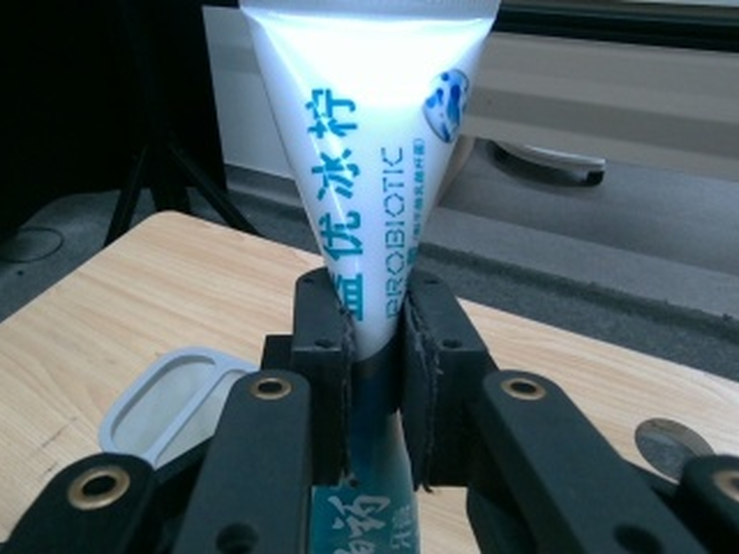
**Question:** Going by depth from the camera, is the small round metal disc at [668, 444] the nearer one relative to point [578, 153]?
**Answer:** Yep

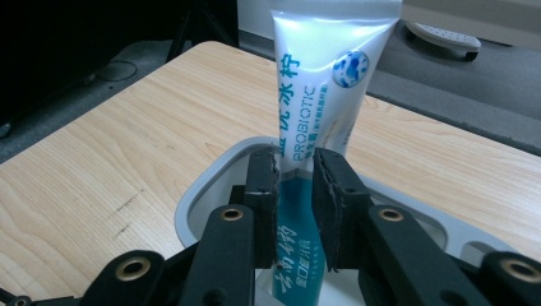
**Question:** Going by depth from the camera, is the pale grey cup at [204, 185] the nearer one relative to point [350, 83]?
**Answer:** Nope

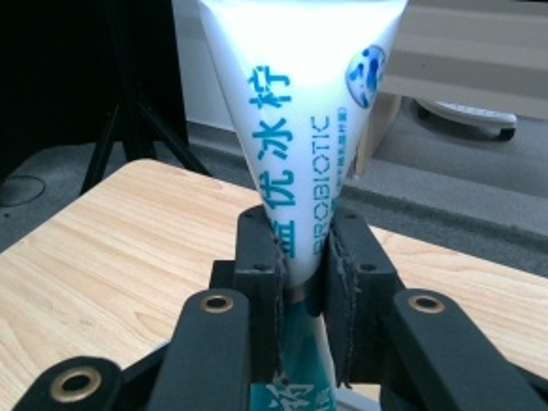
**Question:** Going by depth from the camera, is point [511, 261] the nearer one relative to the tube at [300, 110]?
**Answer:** Nope

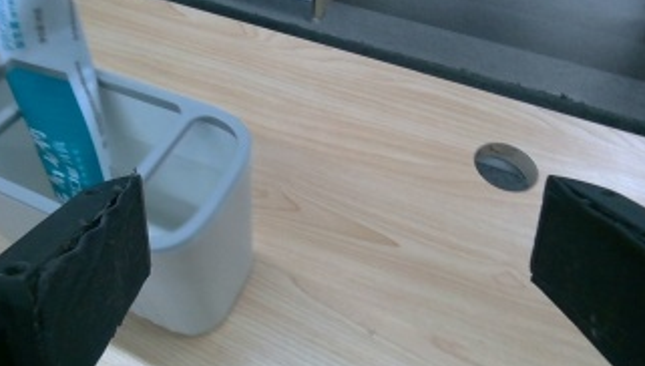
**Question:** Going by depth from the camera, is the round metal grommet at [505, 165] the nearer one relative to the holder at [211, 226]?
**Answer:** Nope

